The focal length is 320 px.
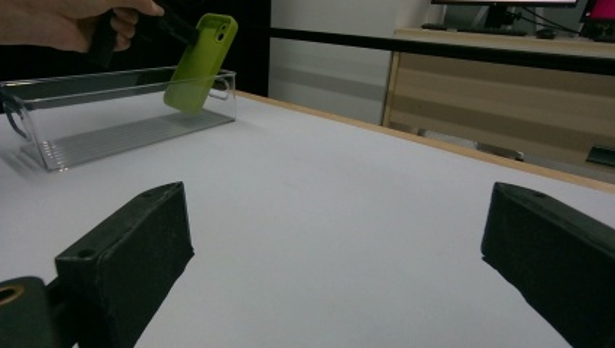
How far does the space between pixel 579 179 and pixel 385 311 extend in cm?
39.8

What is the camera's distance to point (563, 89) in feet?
3.72

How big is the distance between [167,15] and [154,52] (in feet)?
2.98

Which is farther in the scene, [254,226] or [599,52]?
[599,52]

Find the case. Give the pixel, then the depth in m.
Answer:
(197, 65), 0.453 m

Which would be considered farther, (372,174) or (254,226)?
(372,174)

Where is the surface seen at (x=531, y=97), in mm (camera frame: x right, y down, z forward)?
(866, -295, 1199)

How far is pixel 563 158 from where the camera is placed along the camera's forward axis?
121.0cm

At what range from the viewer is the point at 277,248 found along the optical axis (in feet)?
0.77

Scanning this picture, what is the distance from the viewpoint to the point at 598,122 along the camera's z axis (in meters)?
1.11

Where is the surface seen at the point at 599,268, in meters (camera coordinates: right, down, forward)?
(0.059, 0.019, 0.063)

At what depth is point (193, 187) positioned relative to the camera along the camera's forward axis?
1.014ft

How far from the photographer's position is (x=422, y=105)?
145.8 centimetres

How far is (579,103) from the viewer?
3.679ft

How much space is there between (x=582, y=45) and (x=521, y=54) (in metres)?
0.35

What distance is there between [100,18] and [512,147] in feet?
4.73

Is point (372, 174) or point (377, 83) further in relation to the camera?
point (377, 83)

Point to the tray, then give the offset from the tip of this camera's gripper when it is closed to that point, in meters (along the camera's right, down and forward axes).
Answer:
[109, 138], offset (-0.232, -0.049, 0.242)

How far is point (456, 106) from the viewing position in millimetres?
1374
